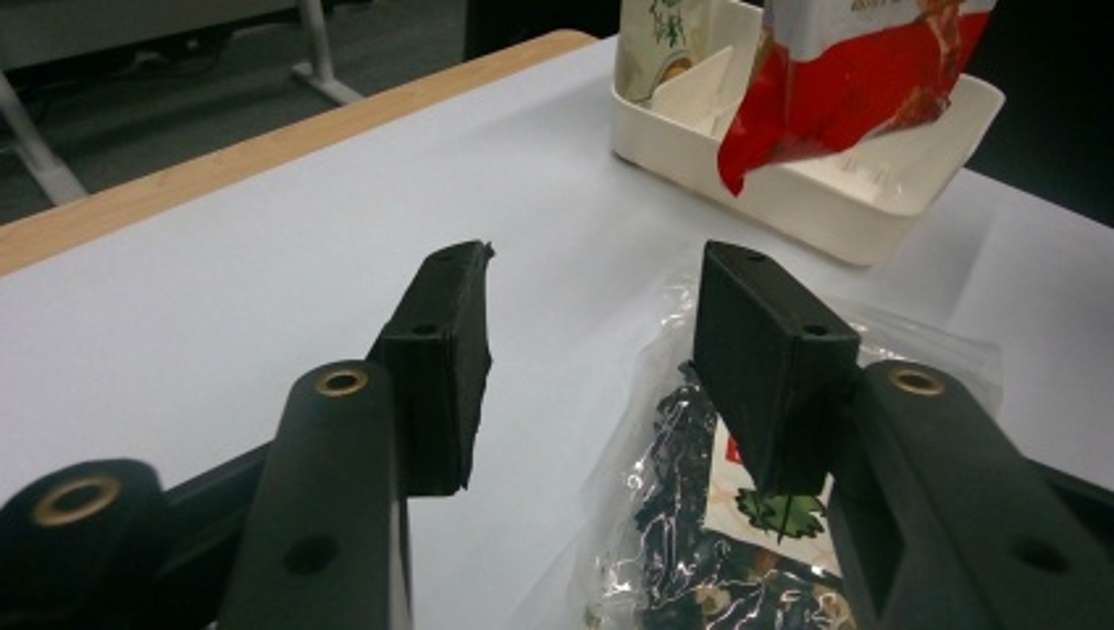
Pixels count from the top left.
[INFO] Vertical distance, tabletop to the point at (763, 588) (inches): 1.1
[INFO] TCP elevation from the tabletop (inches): 6.2
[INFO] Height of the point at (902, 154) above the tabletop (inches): 1.3
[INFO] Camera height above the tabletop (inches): 9.1
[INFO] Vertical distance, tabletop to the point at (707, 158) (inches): 1.4
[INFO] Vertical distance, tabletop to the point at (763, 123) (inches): 5.1
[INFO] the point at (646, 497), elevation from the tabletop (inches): 0.8
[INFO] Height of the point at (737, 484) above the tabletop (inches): 1.1
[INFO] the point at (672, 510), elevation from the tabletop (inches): 1.0
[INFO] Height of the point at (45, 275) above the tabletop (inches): 0.0
